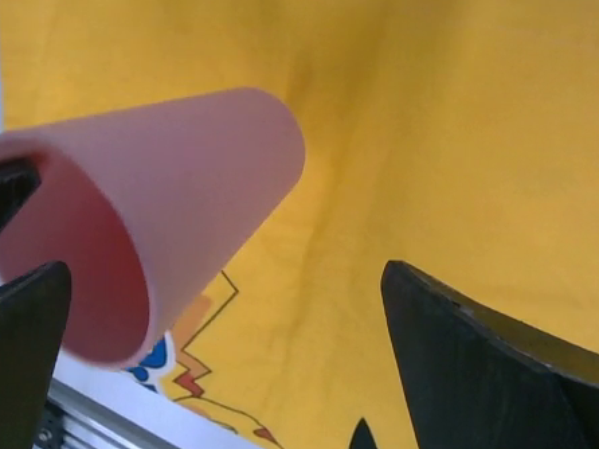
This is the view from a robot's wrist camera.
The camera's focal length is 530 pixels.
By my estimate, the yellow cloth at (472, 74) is 10.1 inches from the camera.
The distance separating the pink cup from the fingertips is 1.3 inches.
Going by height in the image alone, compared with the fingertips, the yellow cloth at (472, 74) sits higher.
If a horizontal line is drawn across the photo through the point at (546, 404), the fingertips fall above it.
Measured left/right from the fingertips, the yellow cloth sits 4.7 inches to the right.
